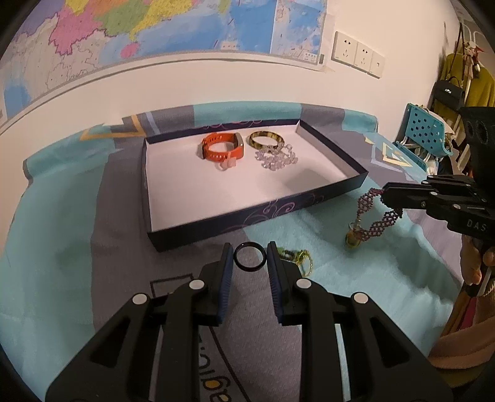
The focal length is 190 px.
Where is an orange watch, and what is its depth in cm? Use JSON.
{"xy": [215, 137], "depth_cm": 29.6}
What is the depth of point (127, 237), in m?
0.165
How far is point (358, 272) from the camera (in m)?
0.164
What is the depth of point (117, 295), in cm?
12.2
